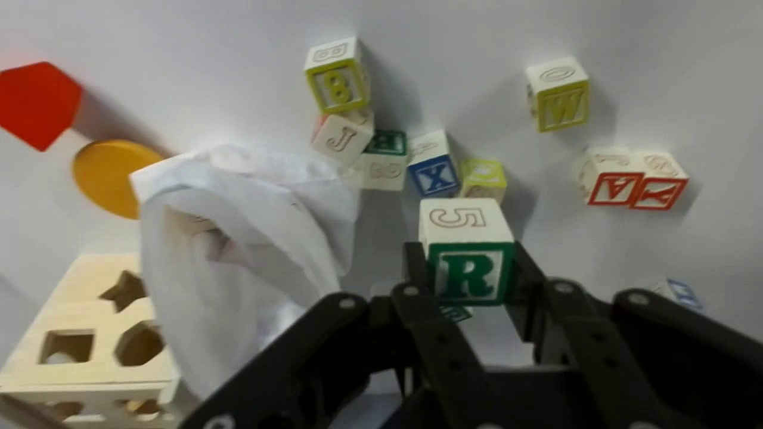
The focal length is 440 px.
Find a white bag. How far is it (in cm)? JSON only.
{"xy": [286, 214], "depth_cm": 24.3}
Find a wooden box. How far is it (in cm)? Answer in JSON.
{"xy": [102, 357], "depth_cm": 32.0}
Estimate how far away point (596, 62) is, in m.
0.268
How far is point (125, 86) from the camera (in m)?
0.283
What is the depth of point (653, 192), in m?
0.301
